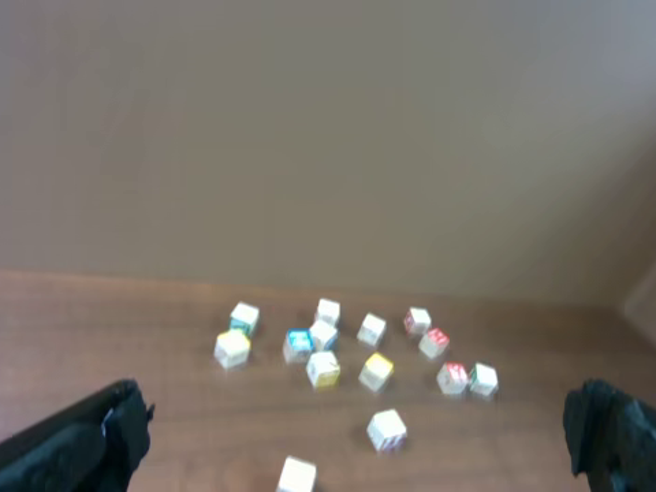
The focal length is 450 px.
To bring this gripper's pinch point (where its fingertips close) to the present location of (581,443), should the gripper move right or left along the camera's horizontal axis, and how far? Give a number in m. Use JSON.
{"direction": "right", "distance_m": 0.046}

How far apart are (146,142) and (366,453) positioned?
443 mm

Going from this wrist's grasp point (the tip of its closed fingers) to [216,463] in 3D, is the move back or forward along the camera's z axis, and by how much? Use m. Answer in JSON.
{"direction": "forward", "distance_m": 0.347}

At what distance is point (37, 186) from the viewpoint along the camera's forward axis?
21.56 inches

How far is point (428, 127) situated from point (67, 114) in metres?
0.44

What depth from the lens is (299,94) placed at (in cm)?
55.2

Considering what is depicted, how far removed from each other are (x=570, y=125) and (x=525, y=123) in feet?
0.28

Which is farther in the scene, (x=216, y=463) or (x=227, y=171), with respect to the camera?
(x=227, y=171)

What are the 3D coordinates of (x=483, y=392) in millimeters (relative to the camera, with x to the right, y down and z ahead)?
(224, 212, 623)

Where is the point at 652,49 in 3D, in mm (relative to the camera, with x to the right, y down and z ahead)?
(488, -296, 624)

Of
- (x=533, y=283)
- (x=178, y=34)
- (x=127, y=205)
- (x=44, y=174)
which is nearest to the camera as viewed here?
(x=178, y=34)

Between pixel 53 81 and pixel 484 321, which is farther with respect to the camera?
pixel 484 321

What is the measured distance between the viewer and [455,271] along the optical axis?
0.80m

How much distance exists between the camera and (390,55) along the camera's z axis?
547 millimetres

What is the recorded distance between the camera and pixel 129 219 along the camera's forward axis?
59.6 cm

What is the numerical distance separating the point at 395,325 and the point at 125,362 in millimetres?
389

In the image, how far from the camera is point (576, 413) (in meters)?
0.09

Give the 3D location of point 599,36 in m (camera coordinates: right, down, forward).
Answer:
(0.383, -0.297, 0.593)

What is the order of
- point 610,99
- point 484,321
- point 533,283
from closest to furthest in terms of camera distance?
point 610,99 → point 484,321 → point 533,283

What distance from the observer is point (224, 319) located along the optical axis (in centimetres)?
62.0

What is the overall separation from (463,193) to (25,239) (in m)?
0.61

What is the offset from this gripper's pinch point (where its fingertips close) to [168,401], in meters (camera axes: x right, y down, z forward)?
(-0.177, 0.133, 0.394)

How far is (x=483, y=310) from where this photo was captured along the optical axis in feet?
2.69

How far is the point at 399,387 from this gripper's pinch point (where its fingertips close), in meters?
0.53

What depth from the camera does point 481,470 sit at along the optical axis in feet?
1.68

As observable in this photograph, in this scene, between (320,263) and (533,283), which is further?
(533,283)

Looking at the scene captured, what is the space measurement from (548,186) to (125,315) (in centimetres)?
67.8
